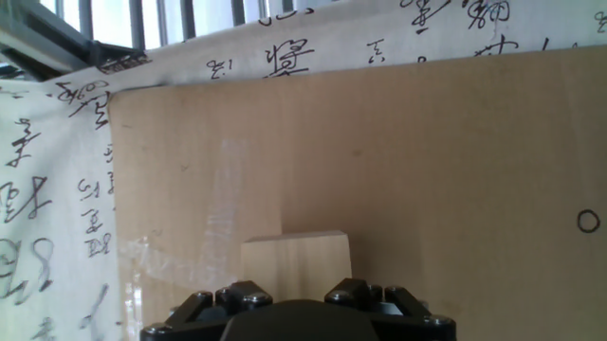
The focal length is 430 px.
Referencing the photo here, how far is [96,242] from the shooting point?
12.48 inches

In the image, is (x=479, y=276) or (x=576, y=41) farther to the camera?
(x=576, y=41)

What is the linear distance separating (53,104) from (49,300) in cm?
14.3

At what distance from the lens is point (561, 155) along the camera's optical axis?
1.056 ft

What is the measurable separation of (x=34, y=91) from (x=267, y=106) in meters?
0.156

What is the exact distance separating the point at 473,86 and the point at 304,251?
0.211 m

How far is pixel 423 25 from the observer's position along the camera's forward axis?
1.086 feet

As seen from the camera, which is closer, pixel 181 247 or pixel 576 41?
pixel 181 247

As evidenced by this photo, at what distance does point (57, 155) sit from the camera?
0.321m

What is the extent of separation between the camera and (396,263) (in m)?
0.313

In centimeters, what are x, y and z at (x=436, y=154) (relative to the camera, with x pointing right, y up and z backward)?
(9.7, 0.9, -32.0)

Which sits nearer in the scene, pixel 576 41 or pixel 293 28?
pixel 293 28

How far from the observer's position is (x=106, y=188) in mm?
320

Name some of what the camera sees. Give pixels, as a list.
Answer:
- block [295,265]

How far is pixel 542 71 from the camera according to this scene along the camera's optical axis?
32.9cm

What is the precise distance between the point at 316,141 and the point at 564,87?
0.636 feet

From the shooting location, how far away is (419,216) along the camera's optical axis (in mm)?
316

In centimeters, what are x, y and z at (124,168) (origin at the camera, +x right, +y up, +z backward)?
(-13.5, -0.1, -31.9)
